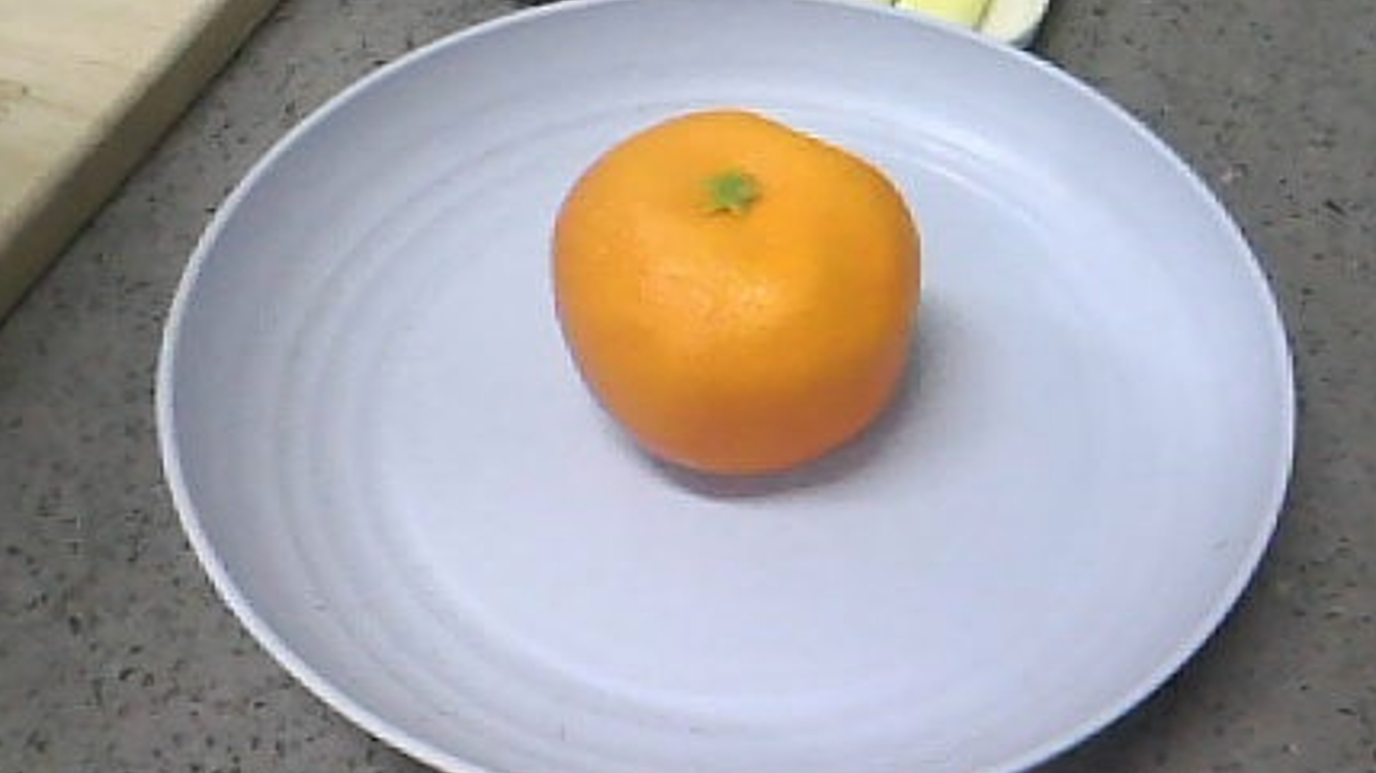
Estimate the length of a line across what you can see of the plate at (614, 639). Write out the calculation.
Physical size ≈ 21.9 cm
Edges: (158, 412), (1291, 412)
Size in the image = 1291 − 158 = 1133 px
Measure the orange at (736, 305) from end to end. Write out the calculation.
Physical size ≈ 7.2 cm
Edges: (736, 110), (736, 473)
Size in the image = 473 − 110 = 363 px
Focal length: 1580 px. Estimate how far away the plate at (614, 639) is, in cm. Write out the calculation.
Depth = focal length × physical size / size in the image = 1580 × 21.9 / 1133 = 30.5 cm
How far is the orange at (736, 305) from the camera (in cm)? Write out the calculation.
Depth = focal length × physical size / size in the image = 1580 × 7.2 / 363 = 31.3 cm
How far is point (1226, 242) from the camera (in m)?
0.347
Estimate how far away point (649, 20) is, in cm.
38.4
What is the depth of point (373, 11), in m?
0.418
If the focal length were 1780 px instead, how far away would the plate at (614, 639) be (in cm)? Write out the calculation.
Depth = focal length × physical size / size in the image = 1780 × 21.9 / 1133 = 34.4 cm
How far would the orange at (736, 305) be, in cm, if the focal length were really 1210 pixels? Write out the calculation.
Depth = focal length × physical size / size in the image = 1210 × 7.2 / 363 = 24.0 cm
